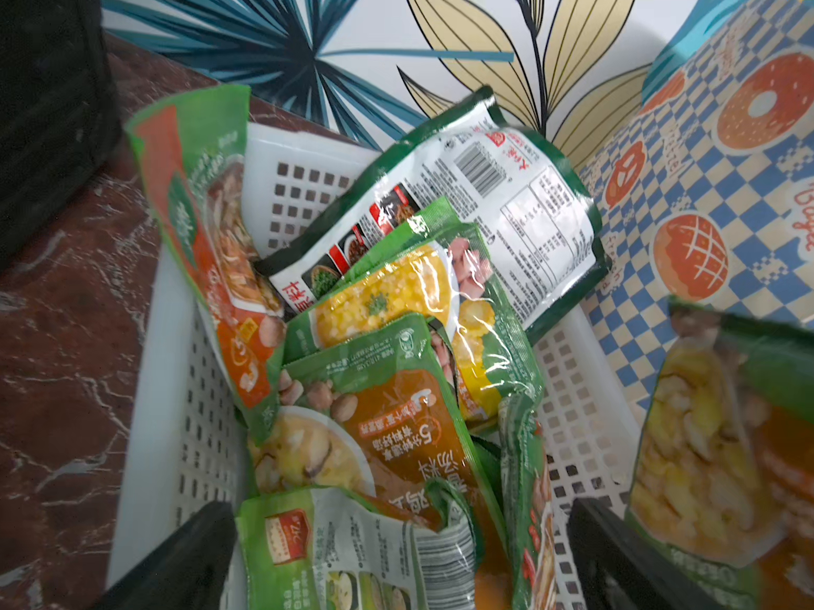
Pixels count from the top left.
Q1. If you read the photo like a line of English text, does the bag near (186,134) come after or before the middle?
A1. before

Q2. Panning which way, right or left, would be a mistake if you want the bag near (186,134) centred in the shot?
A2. right

